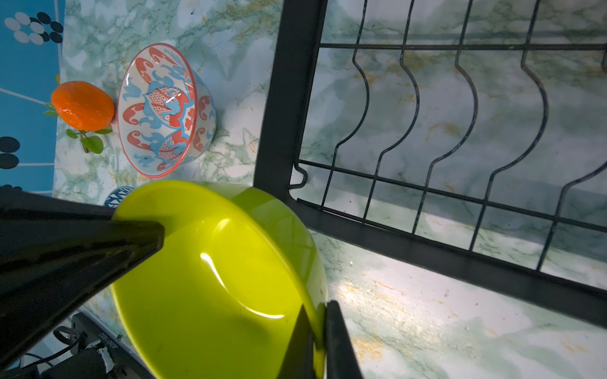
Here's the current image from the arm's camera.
distance camera the point at (473, 295)
Measure in cm.
Approx. 17.0 cm
what is distance between the point at (184, 296) and the point at (473, 295)
Measure in cm.
Approx. 20.0 cm
Is the separation between the point at (95, 18) and the camera under 85 cm?
Yes
Is the point at (322, 115) more in the foreground than the point at (184, 296)?
No
